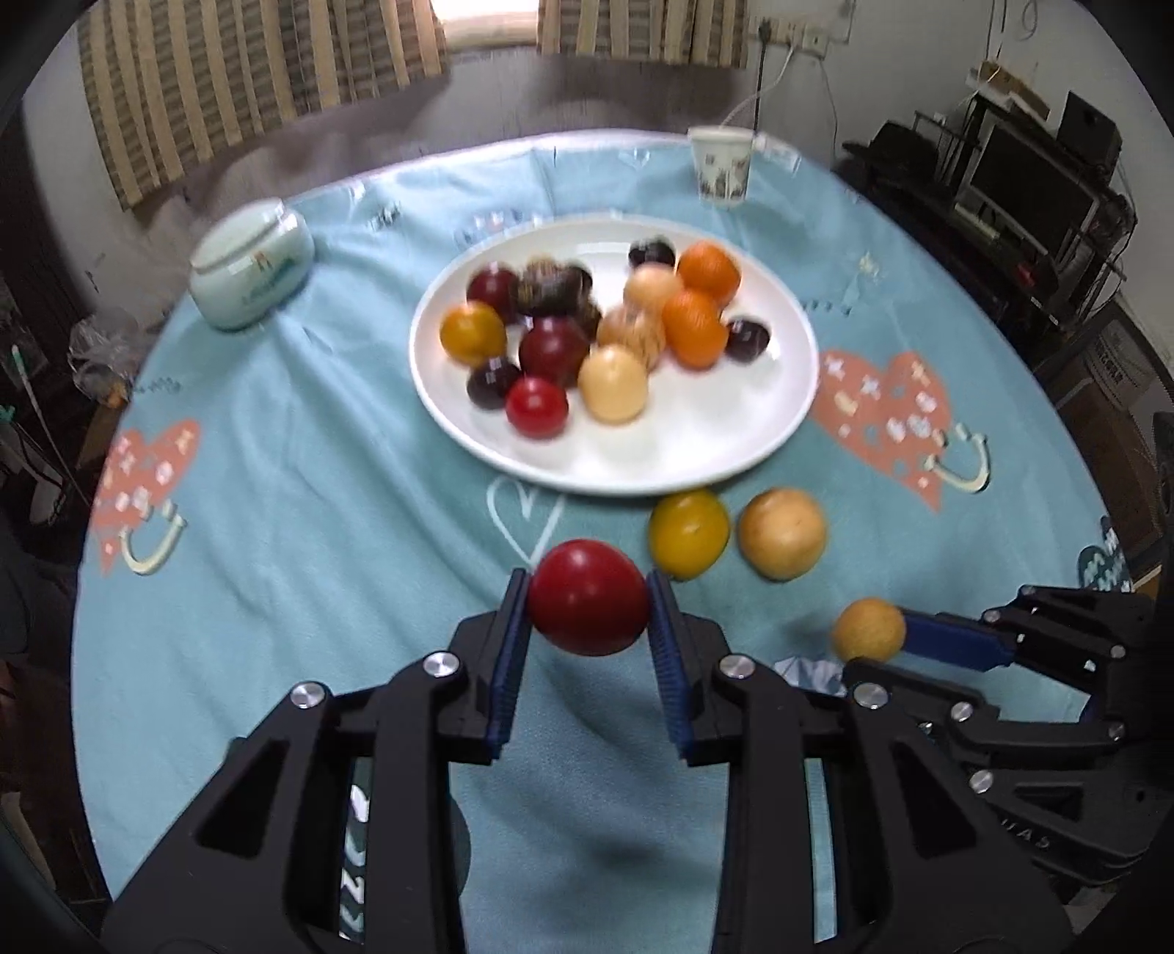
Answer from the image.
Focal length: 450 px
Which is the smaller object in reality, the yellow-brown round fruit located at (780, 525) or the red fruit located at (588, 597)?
the red fruit
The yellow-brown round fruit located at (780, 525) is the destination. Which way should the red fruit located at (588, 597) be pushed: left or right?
right
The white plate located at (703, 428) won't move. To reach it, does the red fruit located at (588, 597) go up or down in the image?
up
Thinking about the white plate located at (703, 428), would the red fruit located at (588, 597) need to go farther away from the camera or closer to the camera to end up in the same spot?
farther
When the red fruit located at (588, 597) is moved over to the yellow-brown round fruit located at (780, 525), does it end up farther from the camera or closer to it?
farther
